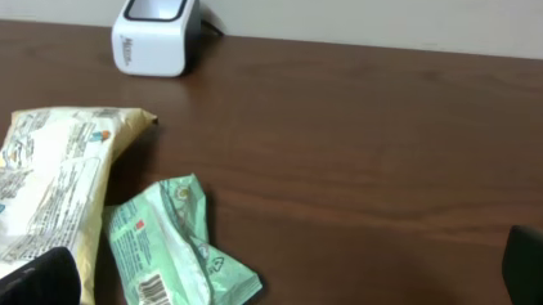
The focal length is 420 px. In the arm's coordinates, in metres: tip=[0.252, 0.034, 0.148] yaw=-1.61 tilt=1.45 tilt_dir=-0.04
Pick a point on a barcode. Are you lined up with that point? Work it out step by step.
Barcode: at (156, 300)
Where the gripper would land if lowered straight down: below the image
Offset right in the image: about -0.063 m
Offset up in the image: about 0.079 m
Image right, in the arm's axes = (cos(yaw), sin(yaw)) = (cos(-1.61), sin(-1.61)) = (-0.039, -0.999)
Image up, in the arm's axes = (-sin(yaw), cos(yaw)) = (0.999, -0.039)
Move = offset right * image right + offset up * image up = -0.063 * (-0.039, -0.999) + 0.079 * (0.999, -0.039) = (0.081, 0.060) m
New position = tip + move = (0.252, 0.034) + (0.081, 0.060) = (0.333, 0.094) m
Distance to move = sqrt(0.081^2 + 0.060^2) = 0.101 m
Lined up (within 0.02 m)? 0.101 >= 0.02, so no
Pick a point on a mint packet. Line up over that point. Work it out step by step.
Mint packet: at (187, 285)
Where the gripper would land if lowered straight down: below the image
Offset right in the image: about -0.048 m
Offset up in the image: about 0.086 m
Image right, in the arm's axes = (cos(yaw), sin(yaw)) = (cos(-1.61), sin(-1.61)) = (-0.039, -0.999)
Image up, in the arm's axes = (-sin(yaw), cos(yaw)) = (0.999, -0.039)
Move = offset right * image right + offset up * image up = -0.048 * (-0.039, -0.999) + 0.086 * (0.999, -0.039) = (0.088, 0.045) m
New position = tip + move = (0.252, 0.034) + (0.088, 0.045) = (0.340, 0.079) m
Distance to move = sqrt(0.088^2 + 0.045^2) = 0.099 m
Lined up before the move (within 0.02 m)? 0.099 >= 0.02, so no
